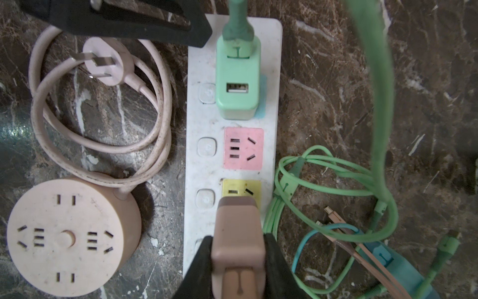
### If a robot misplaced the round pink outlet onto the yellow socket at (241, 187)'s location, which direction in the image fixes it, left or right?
left

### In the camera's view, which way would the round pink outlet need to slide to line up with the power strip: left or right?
right

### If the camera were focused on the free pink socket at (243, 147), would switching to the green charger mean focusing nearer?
yes

